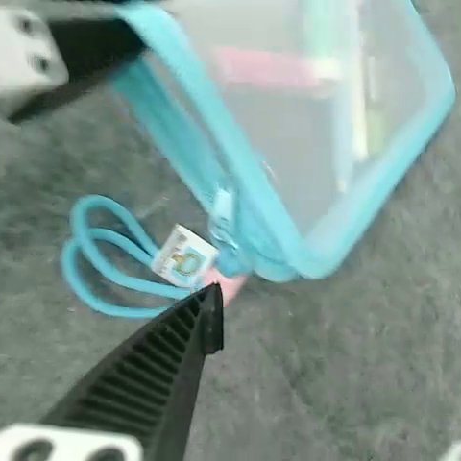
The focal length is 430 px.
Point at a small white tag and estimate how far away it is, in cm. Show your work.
Position in the image: (182, 257)
Edge pixels: (170, 282), (198, 236)
Span in the image = √((198 − 170)² + (282 − 236)²) = 54 px
Real span ≈ 3.0 cm
Distance = focal length × real span / span in the image = 430 × 3.0 / 54 = 23.9 cm
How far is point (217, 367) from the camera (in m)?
0.240
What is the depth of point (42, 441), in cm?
7.2
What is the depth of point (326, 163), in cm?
24.8
